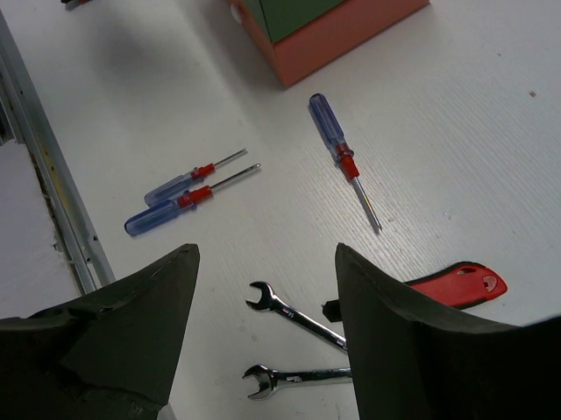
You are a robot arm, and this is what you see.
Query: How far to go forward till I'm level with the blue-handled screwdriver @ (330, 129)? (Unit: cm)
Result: 21.7 centimetres.
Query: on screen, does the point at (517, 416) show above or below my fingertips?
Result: Below.
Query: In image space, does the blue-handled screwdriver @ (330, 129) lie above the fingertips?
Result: Yes.
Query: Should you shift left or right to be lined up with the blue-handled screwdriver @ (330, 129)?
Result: Right.
